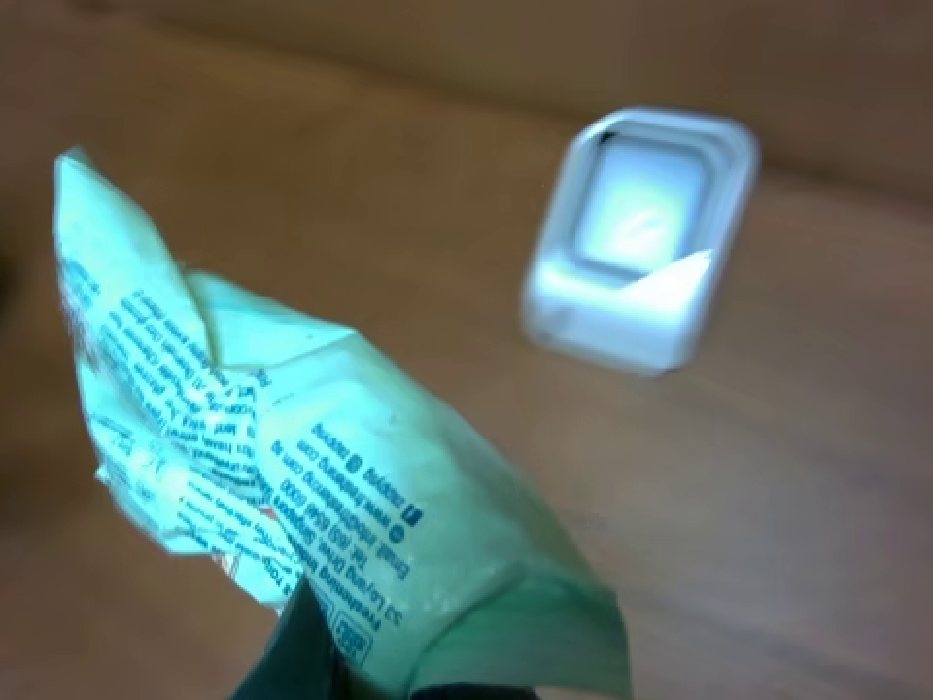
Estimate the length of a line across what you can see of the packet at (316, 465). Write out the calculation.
Physical size: about 4.2 cm
Endpoints: (236, 582), (389, 361)
Size in pixels = sqrt((389 - 236)^2 + (582 - 361)^2) = 269 px
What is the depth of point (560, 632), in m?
0.075
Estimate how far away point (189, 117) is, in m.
0.610
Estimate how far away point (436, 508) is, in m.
0.079
